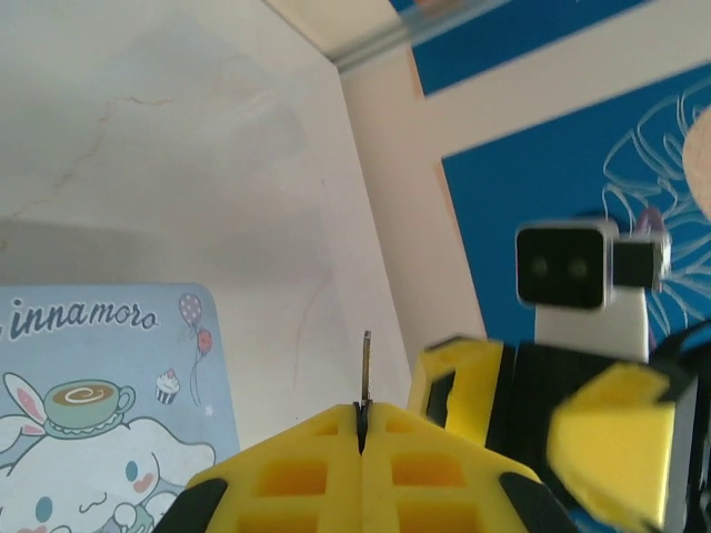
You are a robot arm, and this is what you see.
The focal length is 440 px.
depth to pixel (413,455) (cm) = 7
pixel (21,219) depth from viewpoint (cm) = 24
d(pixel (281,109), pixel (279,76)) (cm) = 5
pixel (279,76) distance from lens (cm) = 57
